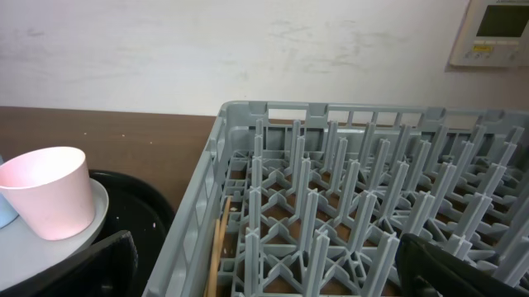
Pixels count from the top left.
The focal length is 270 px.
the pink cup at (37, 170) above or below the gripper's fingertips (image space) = above
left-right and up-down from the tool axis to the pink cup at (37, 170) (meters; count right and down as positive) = [-0.253, 0.076]
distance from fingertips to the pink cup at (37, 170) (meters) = 0.323
